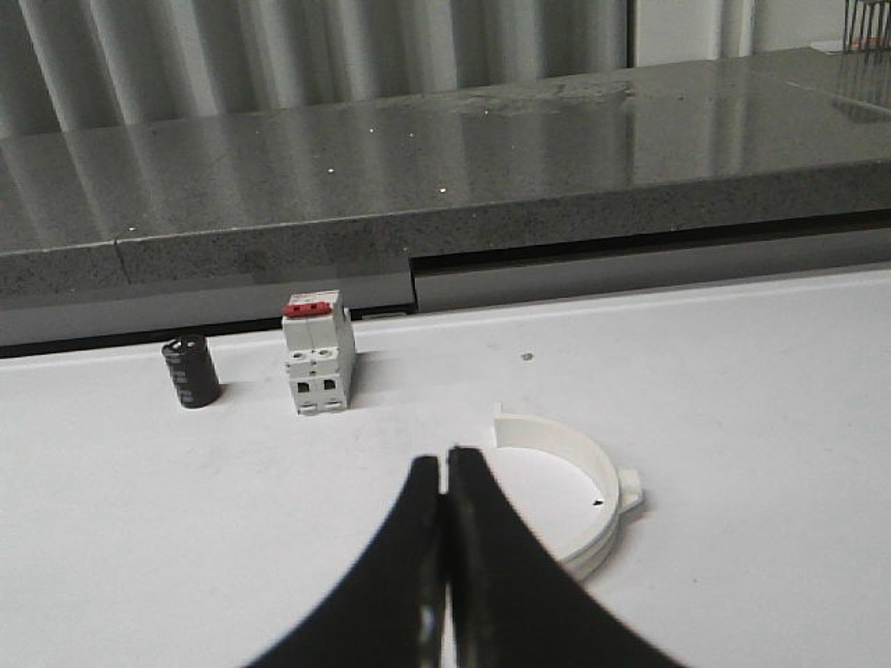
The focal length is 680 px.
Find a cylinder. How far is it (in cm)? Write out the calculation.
Location: (187, 355)
Edges: (180, 337), (205, 405)
Size in the image = √((205 - 180)² + (405 - 337)²) = 72 px
Real size ≈ 5.2 cm
Depth = focal length × real size / size in the image = 680 × 5.2 / 72 = 49.1 cm
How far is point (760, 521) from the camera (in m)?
0.347
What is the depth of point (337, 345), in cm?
46.9
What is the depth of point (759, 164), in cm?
55.5
